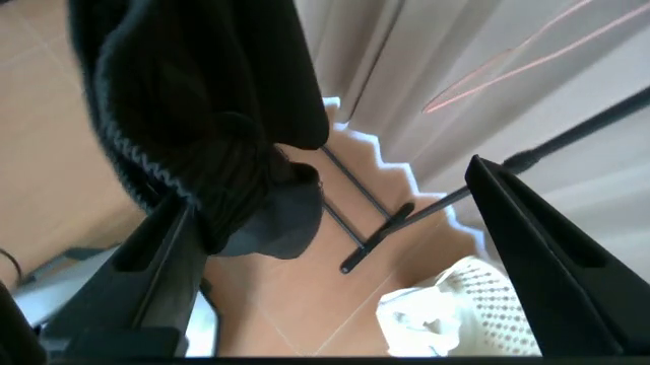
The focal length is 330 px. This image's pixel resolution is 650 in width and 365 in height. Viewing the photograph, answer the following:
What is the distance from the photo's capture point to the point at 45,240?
3.666 ft

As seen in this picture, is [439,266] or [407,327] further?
[439,266]

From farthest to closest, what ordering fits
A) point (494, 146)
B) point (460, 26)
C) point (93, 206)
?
point (93, 206)
point (494, 146)
point (460, 26)

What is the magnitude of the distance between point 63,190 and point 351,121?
114.9 centimetres

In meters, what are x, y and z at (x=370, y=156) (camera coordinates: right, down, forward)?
(0.202, -0.128, 1.441)

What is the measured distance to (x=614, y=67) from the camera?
0.63 metres

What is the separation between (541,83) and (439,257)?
2.611 ft

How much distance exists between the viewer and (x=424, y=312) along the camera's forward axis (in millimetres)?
943

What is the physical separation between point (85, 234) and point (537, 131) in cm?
147.3

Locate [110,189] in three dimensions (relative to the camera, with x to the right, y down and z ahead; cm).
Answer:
(-79.1, 1.1, 120.5)

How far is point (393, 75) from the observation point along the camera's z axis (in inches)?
43.14

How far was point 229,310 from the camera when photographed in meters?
1.19

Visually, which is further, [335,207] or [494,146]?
[335,207]

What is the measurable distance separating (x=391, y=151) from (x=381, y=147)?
0.08 metres

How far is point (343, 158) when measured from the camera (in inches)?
55.99

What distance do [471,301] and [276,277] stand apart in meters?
0.74

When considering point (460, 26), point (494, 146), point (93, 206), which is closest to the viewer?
point (460, 26)

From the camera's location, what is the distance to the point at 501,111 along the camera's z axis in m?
0.89

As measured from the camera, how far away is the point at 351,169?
141.2 cm

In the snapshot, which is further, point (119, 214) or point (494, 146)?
point (119, 214)

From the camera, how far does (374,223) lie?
1.35 m

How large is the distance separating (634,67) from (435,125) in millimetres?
569

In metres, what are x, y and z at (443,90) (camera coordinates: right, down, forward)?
(0.352, -0.282, 0.968)
